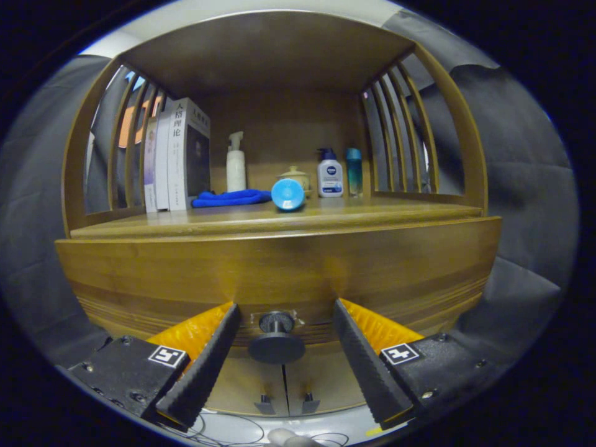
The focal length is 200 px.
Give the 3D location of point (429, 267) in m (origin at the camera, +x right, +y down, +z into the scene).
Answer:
(0.124, 0.046, 0.152)

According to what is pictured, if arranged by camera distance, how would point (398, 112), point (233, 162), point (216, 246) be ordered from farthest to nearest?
point (233, 162), point (398, 112), point (216, 246)

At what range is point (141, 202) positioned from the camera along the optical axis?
30.3cm

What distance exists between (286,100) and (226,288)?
1.767ft

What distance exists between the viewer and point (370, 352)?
0.233 ft

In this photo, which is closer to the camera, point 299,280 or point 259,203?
point 299,280

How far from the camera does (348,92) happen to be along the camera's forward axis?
0.450 meters

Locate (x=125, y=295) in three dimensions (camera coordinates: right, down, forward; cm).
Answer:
(-17.1, 8.3, 12.8)

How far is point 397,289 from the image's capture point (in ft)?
0.499

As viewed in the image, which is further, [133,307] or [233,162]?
[233,162]

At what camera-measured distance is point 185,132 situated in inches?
11.61

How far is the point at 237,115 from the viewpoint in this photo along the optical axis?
1.429 feet

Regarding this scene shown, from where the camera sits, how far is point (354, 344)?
0.089 meters

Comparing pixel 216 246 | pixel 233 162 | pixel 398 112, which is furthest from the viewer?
pixel 233 162

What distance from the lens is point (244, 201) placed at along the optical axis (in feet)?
1.123

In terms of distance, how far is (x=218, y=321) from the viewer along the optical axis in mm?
109

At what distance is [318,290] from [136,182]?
0.387 metres

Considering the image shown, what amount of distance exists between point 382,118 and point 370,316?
0.467 meters

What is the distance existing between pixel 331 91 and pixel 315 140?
0.679ft

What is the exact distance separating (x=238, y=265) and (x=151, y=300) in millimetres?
101

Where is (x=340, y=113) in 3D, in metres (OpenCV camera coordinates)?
(0.124, -0.352, 0.468)

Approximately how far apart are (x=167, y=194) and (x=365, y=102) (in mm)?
556

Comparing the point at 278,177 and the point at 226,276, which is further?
the point at 278,177
